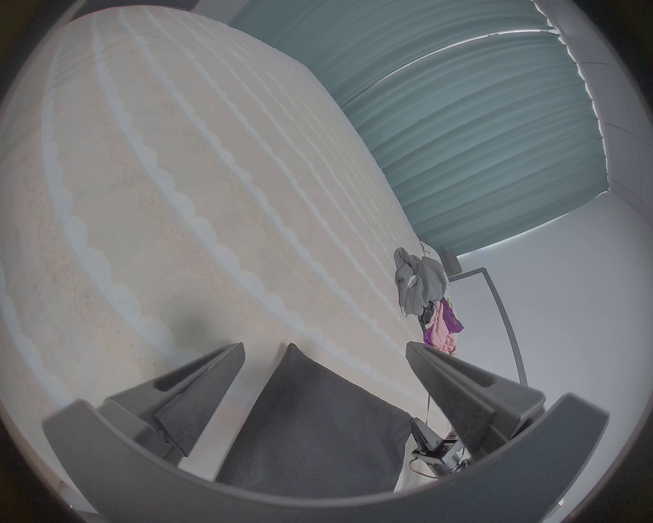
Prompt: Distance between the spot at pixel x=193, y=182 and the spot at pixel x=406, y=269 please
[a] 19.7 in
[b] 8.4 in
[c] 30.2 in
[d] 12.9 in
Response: [a] 19.7 in

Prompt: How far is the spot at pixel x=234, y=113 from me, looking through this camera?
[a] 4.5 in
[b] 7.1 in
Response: [b] 7.1 in

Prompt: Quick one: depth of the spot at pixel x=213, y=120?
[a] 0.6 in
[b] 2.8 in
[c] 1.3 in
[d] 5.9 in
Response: [d] 5.9 in

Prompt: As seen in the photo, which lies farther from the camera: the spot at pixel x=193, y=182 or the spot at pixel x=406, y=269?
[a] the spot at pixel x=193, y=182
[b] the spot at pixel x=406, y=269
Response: [b] the spot at pixel x=406, y=269

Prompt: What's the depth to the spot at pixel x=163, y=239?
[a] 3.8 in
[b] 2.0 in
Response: [a] 3.8 in

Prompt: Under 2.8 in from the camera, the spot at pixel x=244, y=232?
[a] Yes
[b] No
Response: [b] No

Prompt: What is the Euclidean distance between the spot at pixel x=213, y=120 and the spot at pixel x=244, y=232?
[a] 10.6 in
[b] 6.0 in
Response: [b] 6.0 in

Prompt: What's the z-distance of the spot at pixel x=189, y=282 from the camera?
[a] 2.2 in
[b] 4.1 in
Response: [b] 4.1 in

